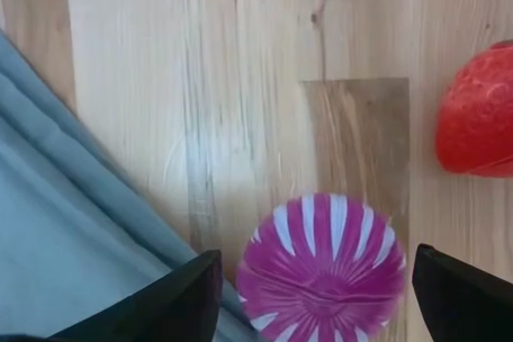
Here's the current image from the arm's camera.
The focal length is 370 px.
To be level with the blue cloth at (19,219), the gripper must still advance 0.023 m.
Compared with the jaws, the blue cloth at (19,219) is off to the left.
